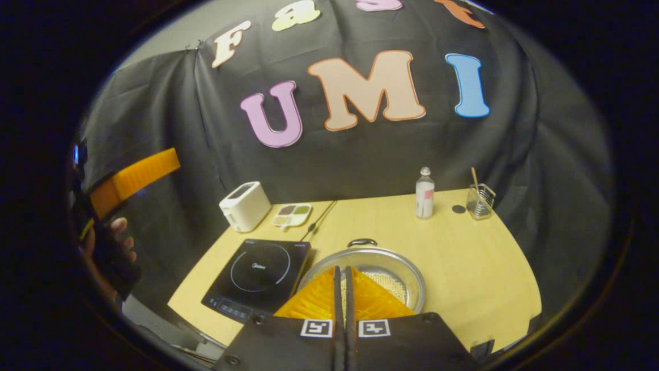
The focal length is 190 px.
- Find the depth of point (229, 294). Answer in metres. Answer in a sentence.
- Point (229, 294) sits about 0.335 meters away.
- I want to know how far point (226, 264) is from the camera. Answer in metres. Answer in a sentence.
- I'd estimate 0.448 meters.
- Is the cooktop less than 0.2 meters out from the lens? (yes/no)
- no
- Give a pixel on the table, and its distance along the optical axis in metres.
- (477, 270), 0.303 meters
